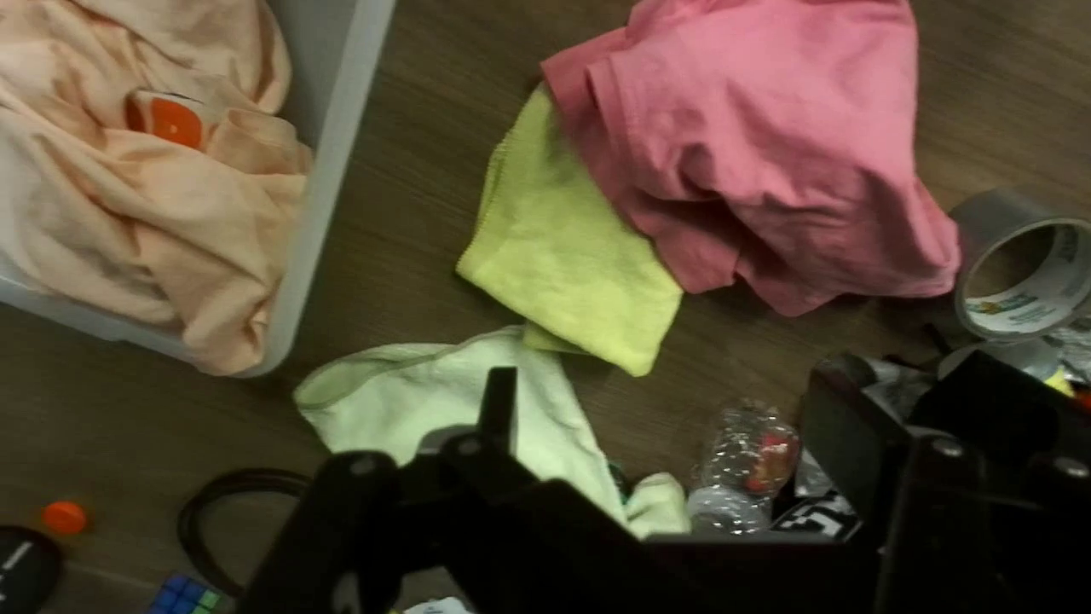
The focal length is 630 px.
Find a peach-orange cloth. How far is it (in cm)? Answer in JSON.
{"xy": [146, 220], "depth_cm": 34.0}
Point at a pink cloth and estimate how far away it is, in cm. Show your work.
Position in the image: (736, 103)
Endpoints: (592, 176), (913, 130)
Size in pixels = √((913 - 592)² + (176 - 130)²) = 324 px
Physical size ≈ 16.8 cm
Depth = focal length · physical size / size in pixels = 630 · 16.8 / 324 = 32.7 cm
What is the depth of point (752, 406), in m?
0.49
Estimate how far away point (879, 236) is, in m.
0.33
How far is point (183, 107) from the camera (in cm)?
35.5
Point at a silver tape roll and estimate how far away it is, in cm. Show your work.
Position in the image: (1036, 305)
Endpoints: (1018, 188), (1018, 339)
Size in pixels = 339 - 188 = 151 px
Physical size ≈ 9.7 cm
Depth = focal length · physical size / size in pixels = 630 · 9.7 / 151 = 40.5 cm
